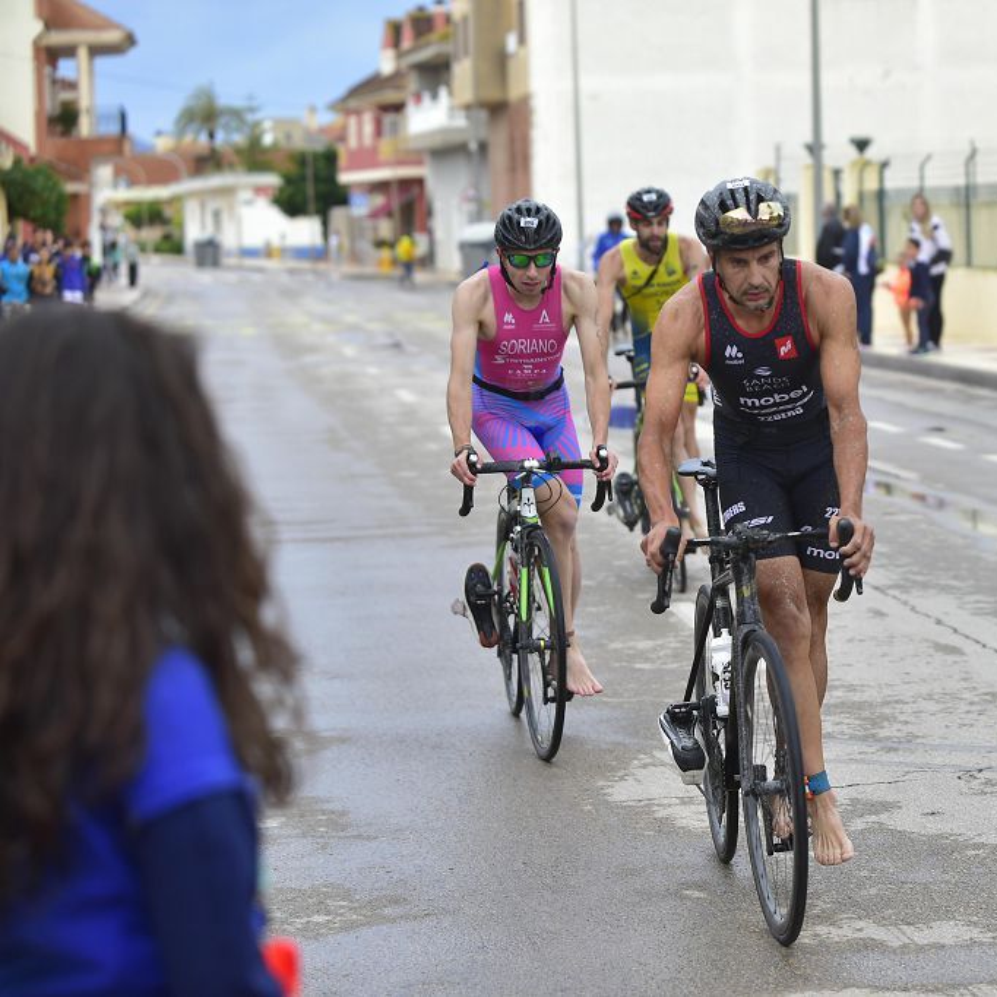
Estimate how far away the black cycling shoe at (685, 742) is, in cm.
603.9
